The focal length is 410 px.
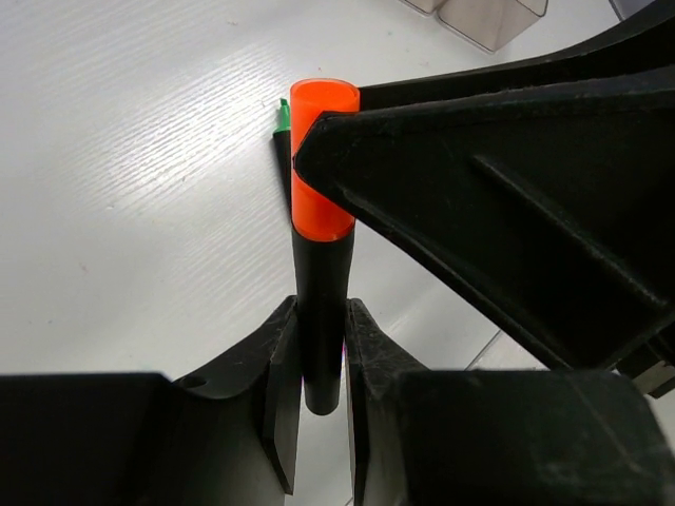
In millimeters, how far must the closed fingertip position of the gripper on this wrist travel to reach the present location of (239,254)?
173

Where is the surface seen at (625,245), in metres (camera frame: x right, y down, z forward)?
(0.060, -0.003, 0.086)

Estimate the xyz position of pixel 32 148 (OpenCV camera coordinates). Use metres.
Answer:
(-0.199, -0.072, 0.264)

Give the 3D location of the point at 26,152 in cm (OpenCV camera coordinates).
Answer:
(-20.2, -6.9, 26.2)

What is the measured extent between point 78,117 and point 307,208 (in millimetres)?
255

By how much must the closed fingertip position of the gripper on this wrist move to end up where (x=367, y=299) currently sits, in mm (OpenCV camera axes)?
(28, 18, 192)

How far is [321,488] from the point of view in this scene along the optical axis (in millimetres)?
314

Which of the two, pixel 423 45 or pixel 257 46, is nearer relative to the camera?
pixel 257 46

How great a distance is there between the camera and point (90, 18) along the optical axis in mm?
283

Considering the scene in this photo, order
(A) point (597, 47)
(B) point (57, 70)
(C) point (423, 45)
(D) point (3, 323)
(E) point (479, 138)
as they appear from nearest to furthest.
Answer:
1. (E) point (479, 138)
2. (A) point (597, 47)
3. (D) point (3, 323)
4. (B) point (57, 70)
5. (C) point (423, 45)

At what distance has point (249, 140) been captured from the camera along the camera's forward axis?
31.7 centimetres

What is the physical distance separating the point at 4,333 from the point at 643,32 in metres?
0.334

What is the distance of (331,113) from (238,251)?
0.758ft

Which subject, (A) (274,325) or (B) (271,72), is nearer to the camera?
(A) (274,325)

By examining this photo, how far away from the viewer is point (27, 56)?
267 mm

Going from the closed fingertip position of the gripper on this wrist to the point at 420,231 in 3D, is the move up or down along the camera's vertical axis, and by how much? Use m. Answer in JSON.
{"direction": "up", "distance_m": 0.022}

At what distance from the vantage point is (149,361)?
27.8 centimetres

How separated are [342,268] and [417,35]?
348 millimetres

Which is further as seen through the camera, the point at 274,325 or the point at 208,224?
the point at 208,224

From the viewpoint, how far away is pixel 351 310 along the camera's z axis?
0.125 m

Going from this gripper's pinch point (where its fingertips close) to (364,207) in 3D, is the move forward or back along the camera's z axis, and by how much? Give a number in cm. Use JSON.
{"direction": "back", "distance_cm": 5.9}

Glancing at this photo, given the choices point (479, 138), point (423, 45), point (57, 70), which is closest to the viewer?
point (479, 138)

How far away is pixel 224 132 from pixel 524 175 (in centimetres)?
27.0

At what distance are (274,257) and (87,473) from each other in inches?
11.35

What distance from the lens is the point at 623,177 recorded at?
81 millimetres

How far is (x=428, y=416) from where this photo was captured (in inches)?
1.28

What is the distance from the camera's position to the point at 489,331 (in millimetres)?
385
